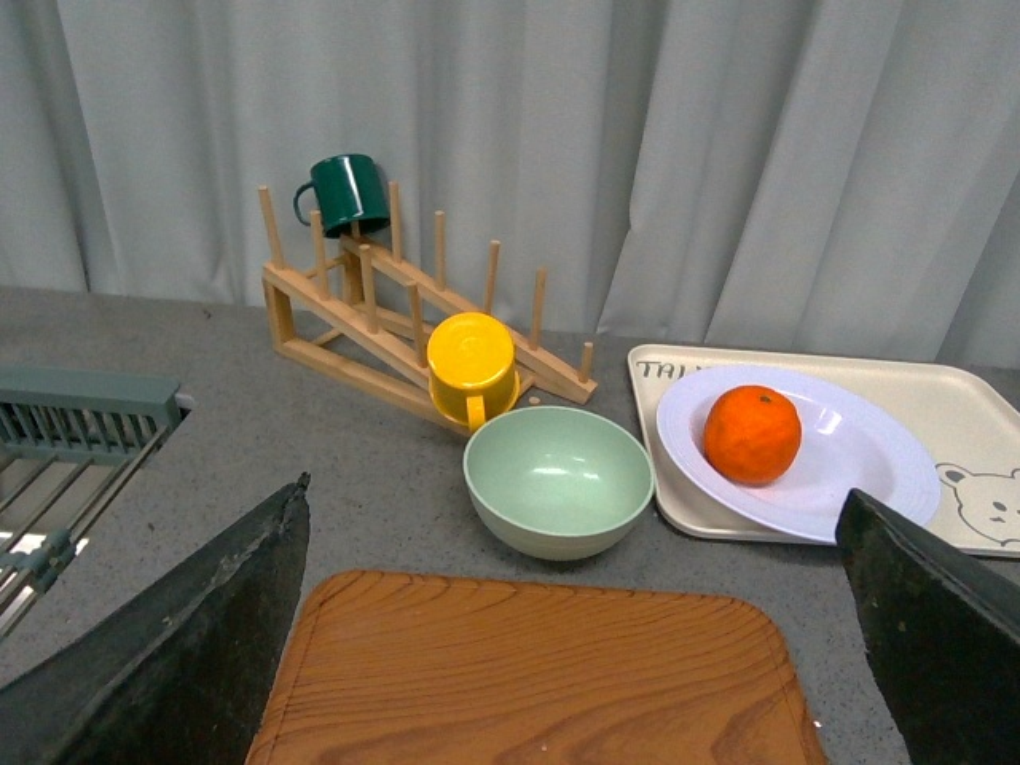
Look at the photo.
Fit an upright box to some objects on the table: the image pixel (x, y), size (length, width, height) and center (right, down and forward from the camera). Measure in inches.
green bowl: [561, 483], [5.3, 5.3, 2.2], [1.4, 3.3, 18.6] in

